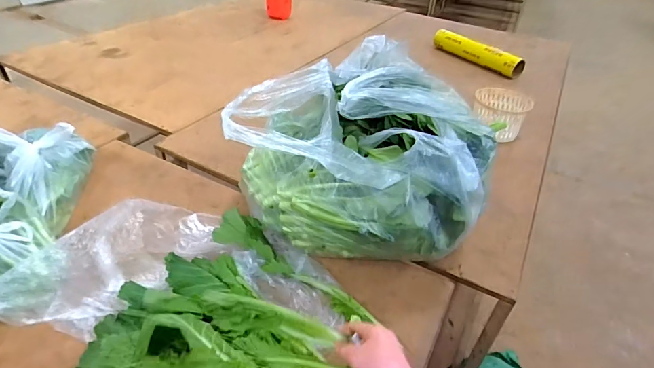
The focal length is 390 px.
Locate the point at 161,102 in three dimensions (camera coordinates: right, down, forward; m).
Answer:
(-0.582, -0.285, 1.376)

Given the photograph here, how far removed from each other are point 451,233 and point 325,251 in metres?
0.247

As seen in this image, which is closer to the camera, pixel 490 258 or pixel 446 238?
pixel 446 238

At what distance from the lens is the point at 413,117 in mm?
772

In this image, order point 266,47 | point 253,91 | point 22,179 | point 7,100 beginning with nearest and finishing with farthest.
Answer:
point 253,91 < point 22,179 < point 7,100 < point 266,47

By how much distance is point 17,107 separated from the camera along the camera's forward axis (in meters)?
1.247

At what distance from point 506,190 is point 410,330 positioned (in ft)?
1.954

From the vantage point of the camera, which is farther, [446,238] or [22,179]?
[22,179]

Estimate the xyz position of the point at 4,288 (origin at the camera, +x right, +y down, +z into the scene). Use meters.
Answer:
(-0.482, 0.157, 0.585)

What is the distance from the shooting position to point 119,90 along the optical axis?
4.642ft

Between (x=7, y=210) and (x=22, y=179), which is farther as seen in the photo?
(x=22, y=179)

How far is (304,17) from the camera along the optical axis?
2468 millimetres

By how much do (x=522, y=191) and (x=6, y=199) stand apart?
46.24 inches

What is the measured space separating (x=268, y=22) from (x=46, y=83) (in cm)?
124.6

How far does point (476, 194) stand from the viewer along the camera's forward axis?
679 millimetres

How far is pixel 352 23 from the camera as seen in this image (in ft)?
8.259

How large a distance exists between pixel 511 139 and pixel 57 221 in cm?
127.4

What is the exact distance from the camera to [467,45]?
73.13 inches

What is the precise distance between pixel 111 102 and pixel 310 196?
0.972m

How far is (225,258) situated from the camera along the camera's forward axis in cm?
76.4

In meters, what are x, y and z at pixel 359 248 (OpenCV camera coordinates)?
(0.062, 0.122, 0.741)

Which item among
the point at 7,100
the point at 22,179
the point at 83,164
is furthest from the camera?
the point at 7,100

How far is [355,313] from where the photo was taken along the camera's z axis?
70.4 centimetres
